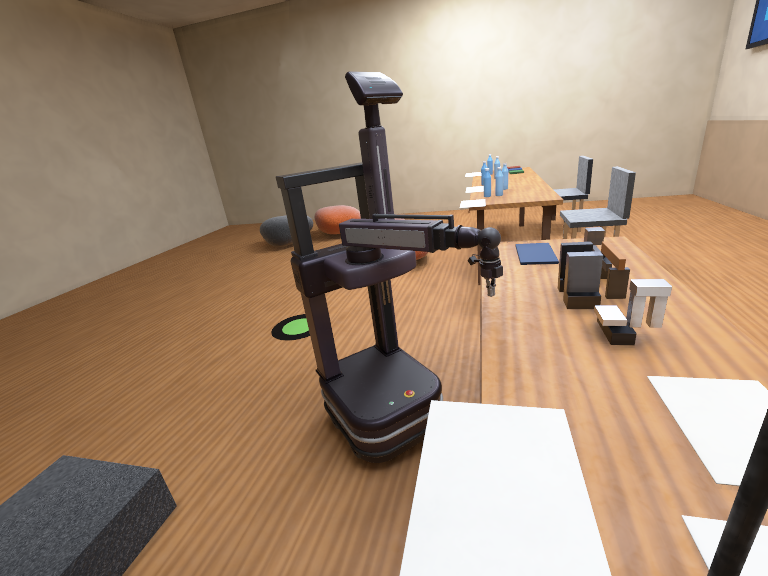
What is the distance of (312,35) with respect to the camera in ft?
18.93

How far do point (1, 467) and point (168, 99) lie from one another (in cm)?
608.5

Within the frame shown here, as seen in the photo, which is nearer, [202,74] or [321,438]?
[321,438]

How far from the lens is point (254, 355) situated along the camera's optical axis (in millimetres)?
2649

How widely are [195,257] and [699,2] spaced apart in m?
7.48

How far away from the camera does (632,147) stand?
5.37 m

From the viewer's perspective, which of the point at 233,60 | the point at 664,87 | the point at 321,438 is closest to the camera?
the point at 321,438

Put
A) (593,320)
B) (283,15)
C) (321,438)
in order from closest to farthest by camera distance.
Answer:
(593,320) < (321,438) < (283,15)

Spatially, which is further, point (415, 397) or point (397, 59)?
point (397, 59)

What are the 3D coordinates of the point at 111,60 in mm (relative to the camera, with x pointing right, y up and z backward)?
(-3853, 3216, -5190)

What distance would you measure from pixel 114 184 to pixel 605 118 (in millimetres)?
7097

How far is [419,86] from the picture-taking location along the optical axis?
5.70 m

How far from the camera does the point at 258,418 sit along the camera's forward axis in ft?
6.64

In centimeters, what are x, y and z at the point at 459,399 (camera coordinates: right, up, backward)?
(40.6, -60.0, -197.5)

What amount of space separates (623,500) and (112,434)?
2.43 m

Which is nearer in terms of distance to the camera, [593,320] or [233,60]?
[593,320]

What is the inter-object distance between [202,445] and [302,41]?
243.00 inches

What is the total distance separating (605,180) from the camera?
5.62 metres

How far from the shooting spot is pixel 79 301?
421.0 cm

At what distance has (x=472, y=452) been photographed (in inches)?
29.42

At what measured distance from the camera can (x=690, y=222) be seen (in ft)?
13.93

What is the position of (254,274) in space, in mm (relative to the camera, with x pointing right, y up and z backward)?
(-1541, 161, -4368)

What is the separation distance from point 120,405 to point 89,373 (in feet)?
2.18
